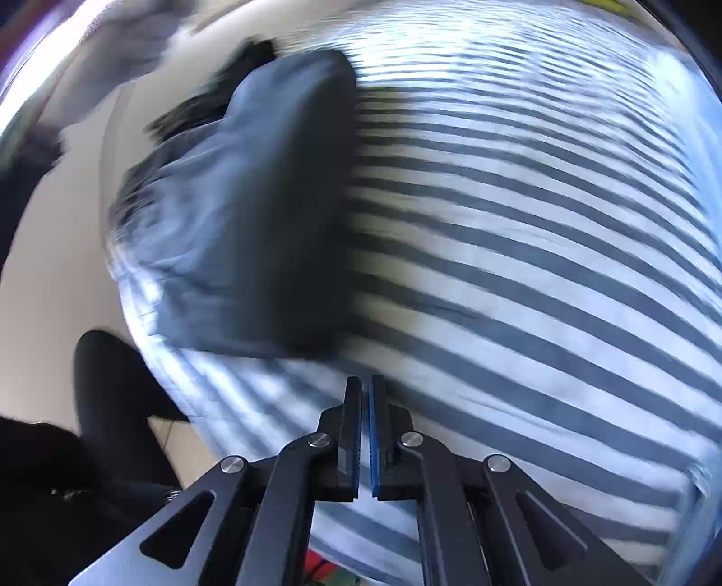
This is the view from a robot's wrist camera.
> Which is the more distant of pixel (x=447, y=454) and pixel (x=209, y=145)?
Pixel (x=209, y=145).
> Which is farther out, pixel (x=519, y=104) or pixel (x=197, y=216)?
Pixel (x=197, y=216), it's more distant.
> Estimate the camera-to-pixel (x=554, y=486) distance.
About 81 millimeters.
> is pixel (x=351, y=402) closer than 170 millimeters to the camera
yep
